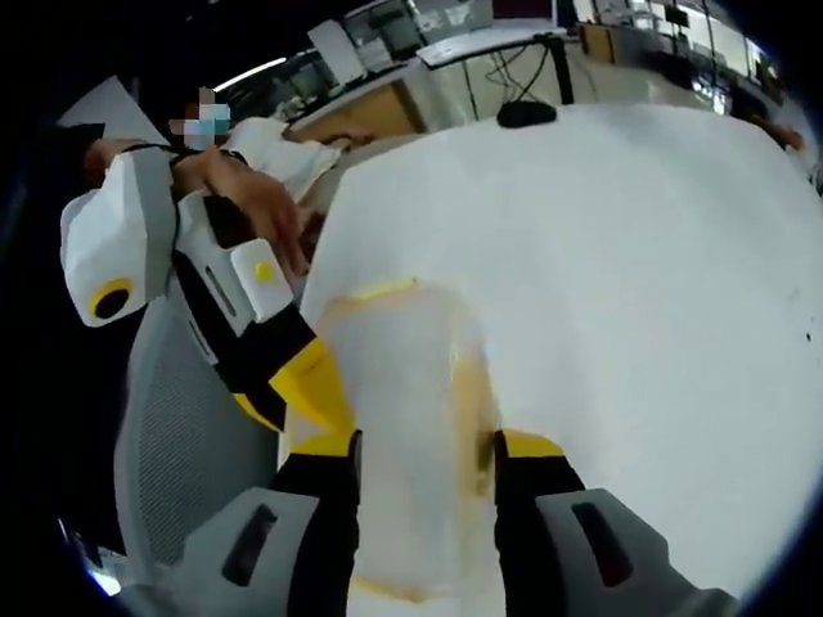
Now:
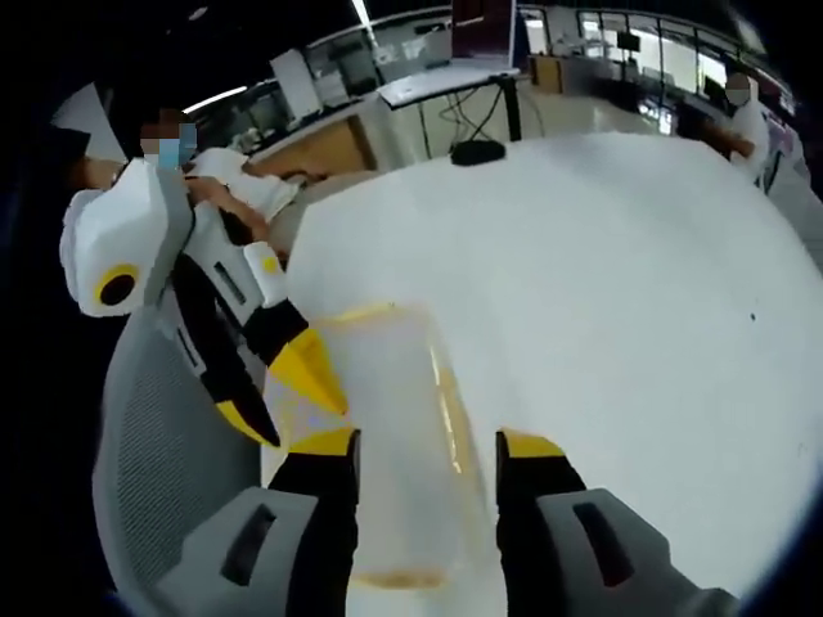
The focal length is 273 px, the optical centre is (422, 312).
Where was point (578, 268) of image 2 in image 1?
[629, 254]
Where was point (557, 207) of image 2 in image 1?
[610, 180]
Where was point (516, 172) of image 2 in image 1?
[563, 139]
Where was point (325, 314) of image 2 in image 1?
[351, 288]
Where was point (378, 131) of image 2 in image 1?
[425, 93]
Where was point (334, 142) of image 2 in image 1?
[379, 105]
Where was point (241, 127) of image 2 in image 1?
[284, 96]
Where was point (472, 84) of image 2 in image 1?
[515, 42]
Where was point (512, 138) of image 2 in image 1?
[564, 101]
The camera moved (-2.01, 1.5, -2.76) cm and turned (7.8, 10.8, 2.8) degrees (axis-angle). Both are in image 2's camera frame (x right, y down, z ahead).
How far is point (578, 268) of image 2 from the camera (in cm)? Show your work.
Same point in image 1: (629, 254)
Lens distortion: too large to triangulate
Depth ≈ 24.6 cm
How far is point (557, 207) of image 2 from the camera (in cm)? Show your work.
Same point in image 1: (610, 180)
Lens distortion: too large to triangulate
Depth ≈ 30.5 cm
